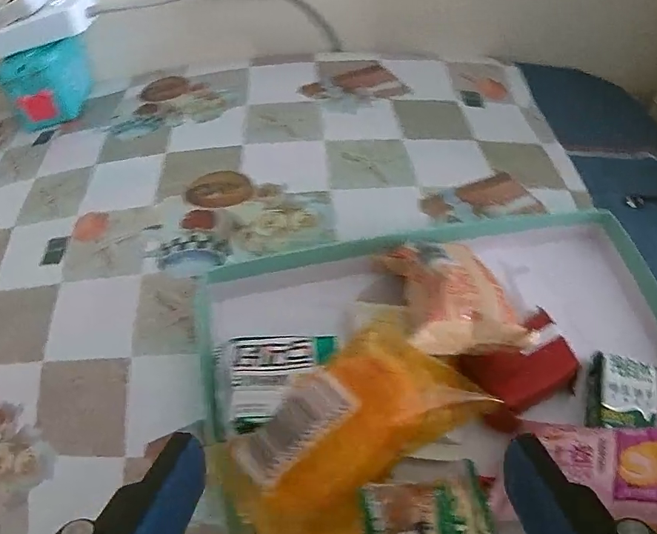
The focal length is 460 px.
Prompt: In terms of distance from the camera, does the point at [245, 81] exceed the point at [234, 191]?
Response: yes

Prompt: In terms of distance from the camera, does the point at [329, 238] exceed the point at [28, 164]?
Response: no

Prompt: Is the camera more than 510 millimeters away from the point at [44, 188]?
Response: no

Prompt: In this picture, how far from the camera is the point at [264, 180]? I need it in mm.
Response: 335 millimeters

